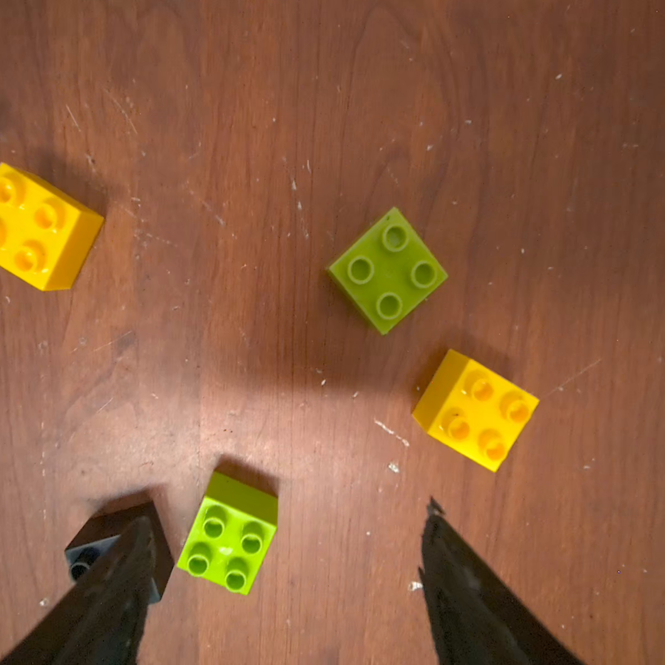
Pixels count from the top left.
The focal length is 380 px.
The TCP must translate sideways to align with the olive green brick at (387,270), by 31mm right.
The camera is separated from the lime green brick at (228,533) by 147mm.
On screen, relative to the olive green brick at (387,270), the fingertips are lower.
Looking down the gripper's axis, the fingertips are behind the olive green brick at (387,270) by 69mm.
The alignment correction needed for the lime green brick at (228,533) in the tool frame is 28mm left and 44mm down.
